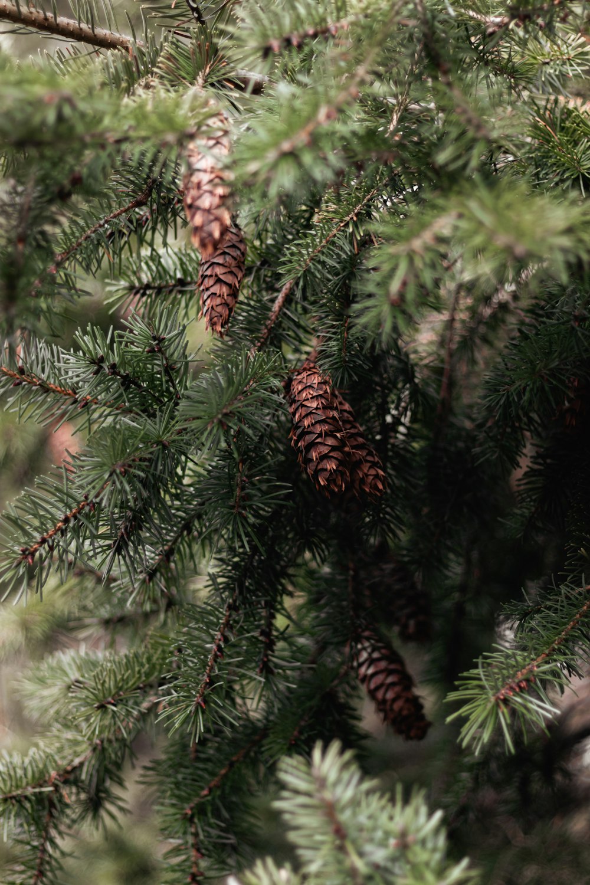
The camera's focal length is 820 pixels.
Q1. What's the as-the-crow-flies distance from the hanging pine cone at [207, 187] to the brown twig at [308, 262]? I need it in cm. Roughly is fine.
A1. 12

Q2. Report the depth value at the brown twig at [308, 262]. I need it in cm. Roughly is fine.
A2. 49

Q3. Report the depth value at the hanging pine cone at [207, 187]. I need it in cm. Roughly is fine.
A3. 38

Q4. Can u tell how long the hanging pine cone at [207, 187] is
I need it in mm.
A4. 66

